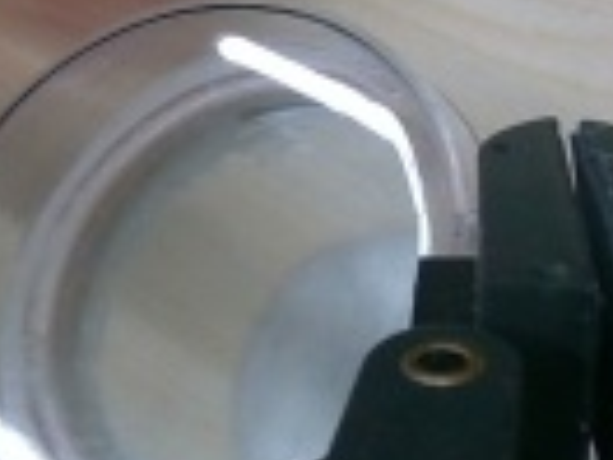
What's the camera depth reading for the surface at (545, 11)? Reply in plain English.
0.248 m or so.
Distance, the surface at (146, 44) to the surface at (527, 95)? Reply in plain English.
The distance is about 0.112 m.
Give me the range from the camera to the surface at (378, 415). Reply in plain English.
Somewhere near 0.068 m.
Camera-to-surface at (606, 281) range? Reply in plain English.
About 0.083 m.
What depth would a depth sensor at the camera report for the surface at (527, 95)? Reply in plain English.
Approximately 0.242 m.
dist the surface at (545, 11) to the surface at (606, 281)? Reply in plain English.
It's about 0.180 m.
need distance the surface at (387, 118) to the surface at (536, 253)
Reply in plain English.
Close to 0.062 m.
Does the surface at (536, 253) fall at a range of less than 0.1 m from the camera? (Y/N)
Y
